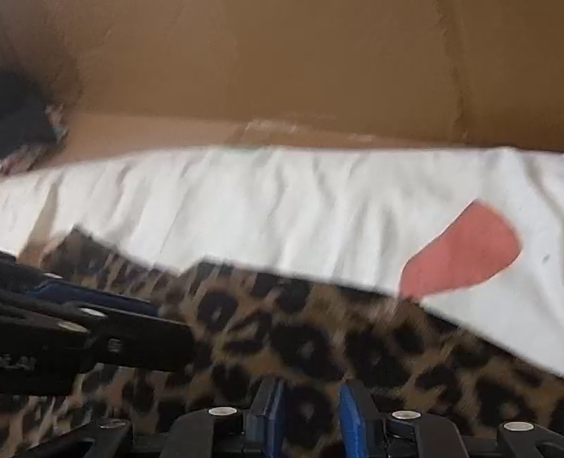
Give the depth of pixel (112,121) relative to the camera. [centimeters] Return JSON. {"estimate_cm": 58}
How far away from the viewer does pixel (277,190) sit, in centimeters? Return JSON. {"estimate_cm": 35}
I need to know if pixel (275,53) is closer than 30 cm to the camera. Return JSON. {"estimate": false}
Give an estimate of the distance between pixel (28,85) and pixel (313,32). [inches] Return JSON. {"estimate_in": 18}
